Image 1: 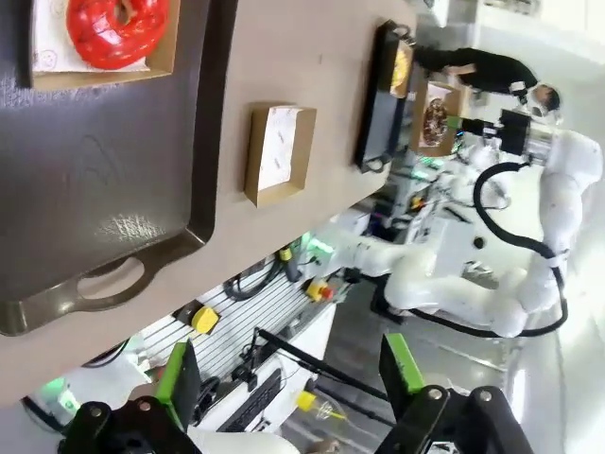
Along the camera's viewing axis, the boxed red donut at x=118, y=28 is 20 centimeters out.
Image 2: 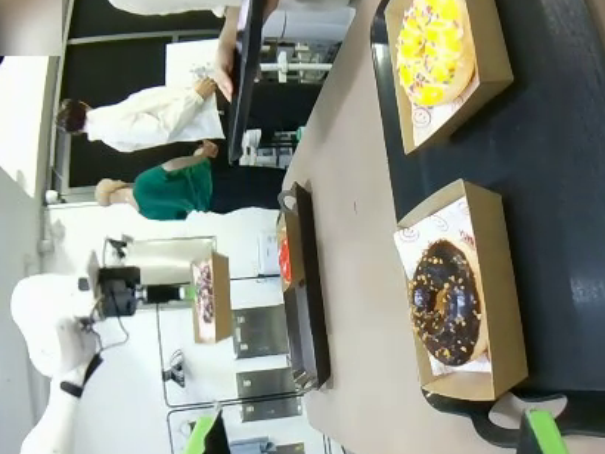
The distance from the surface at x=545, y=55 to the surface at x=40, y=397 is 434 centimeters.
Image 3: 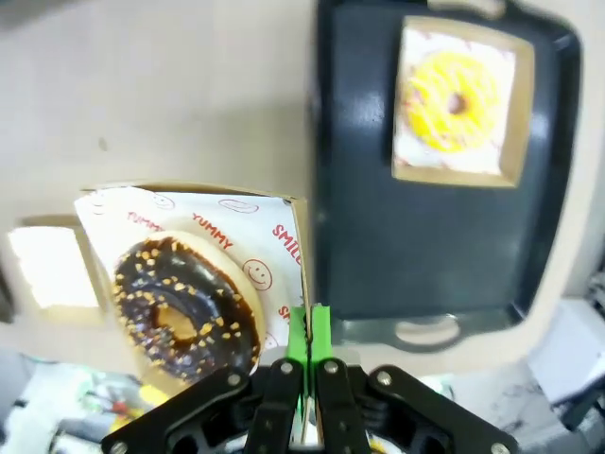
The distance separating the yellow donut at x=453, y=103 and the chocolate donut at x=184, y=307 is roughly 26 centimeters.
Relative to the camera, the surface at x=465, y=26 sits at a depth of 25 centimeters.
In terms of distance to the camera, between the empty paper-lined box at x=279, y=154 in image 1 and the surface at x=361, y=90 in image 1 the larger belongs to the surface at x=361, y=90 in image 1.
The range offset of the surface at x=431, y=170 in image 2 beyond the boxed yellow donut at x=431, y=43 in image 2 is 9 centimeters.
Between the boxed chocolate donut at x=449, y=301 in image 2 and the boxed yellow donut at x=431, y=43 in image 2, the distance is 18 centimeters.
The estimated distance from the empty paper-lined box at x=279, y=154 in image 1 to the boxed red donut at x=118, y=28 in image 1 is 35 centimeters.
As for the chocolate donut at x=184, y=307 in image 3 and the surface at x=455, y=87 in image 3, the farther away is the surface at x=455, y=87 in image 3.
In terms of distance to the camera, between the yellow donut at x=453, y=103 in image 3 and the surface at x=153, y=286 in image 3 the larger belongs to the yellow donut at x=453, y=103 in image 3.
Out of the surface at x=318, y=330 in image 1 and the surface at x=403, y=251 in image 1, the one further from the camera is the surface at x=318, y=330 in image 1.
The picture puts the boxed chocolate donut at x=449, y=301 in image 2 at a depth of 36 centimeters.
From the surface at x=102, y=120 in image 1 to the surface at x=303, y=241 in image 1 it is 82 centimeters.
